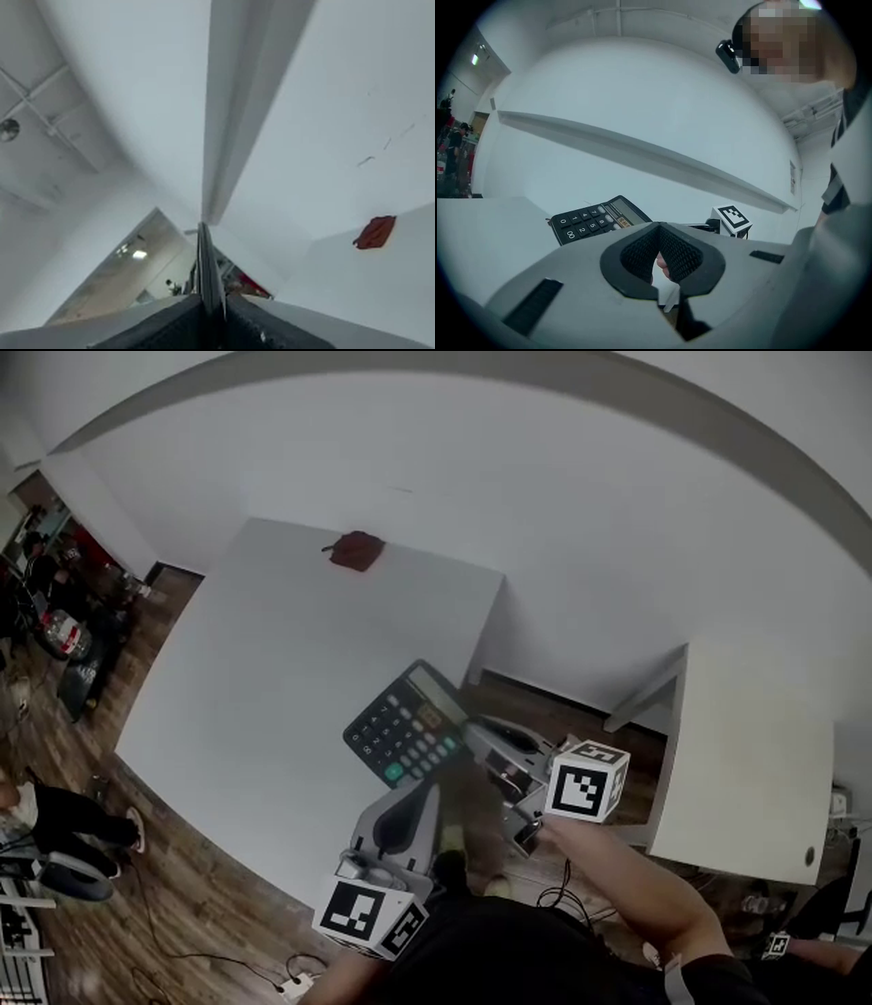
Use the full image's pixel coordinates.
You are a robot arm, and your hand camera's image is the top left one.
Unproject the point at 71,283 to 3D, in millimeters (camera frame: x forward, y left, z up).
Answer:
(1988, 1610, -1196)

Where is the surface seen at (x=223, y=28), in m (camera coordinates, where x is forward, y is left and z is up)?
(0.438, -0.015, 0.318)

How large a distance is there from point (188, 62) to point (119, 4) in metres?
0.287

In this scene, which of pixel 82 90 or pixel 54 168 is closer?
pixel 82 90

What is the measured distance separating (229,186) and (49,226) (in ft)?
7.475

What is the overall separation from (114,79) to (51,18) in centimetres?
61.0

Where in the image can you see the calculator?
(201, 276)

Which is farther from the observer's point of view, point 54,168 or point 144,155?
point 54,168

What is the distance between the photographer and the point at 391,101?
389 millimetres

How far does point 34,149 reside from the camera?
5.600ft

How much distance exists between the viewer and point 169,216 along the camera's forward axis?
236.8cm

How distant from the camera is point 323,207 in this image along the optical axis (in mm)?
845

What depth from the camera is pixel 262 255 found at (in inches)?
81.05

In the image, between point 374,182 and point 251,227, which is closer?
point 374,182

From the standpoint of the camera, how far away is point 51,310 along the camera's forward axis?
185.1 centimetres

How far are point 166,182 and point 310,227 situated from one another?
49.98 inches

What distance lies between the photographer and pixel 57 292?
1931 millimetres

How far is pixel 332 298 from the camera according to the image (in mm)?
610
